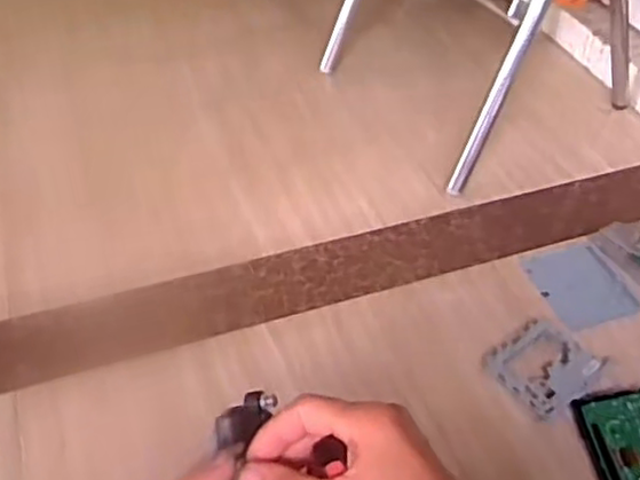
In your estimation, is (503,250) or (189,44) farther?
(189,44)

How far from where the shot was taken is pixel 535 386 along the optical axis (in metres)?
1.096

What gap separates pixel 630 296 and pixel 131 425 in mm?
780

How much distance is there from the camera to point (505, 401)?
1.087 metres

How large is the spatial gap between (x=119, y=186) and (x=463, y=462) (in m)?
0.794

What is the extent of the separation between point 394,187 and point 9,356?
2.340 ft

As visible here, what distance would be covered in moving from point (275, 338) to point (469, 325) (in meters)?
0.304

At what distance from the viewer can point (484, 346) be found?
1.166 metres

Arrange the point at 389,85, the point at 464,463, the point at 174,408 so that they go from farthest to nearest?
the point at 389,85, the point at 174,408, the point at 464,463

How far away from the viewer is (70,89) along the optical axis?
1.668 metres

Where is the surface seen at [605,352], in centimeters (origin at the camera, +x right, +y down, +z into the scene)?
(43.1, 16.9, 114.2)

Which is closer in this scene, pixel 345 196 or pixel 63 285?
pixel 63 285

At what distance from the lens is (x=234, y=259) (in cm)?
132.5

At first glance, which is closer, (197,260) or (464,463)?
(464,463)

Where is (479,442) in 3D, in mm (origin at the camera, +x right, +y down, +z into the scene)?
(217, 274, 1042)

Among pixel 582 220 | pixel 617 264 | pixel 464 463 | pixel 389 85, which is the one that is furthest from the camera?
pixel 389 85

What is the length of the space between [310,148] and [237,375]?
1.832 feet

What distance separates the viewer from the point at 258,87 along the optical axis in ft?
5.577

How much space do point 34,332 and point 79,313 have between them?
0.070 meters

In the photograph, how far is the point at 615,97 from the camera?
159.9 cm

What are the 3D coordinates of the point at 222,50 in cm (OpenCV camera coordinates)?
(-22.5, -44.3, 181.4)

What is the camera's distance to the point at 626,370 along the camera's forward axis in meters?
1.121

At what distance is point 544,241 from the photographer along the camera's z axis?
139.8cm
